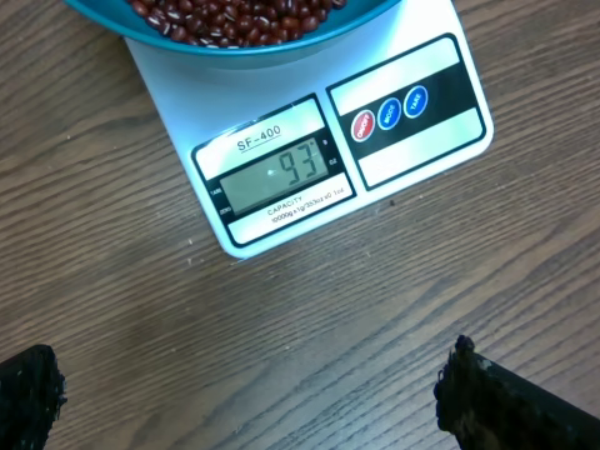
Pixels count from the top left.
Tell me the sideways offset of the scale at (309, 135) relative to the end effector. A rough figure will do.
From here, 1 inch to the right.
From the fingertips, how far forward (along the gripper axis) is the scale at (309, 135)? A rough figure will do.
Estimated 5 inches.
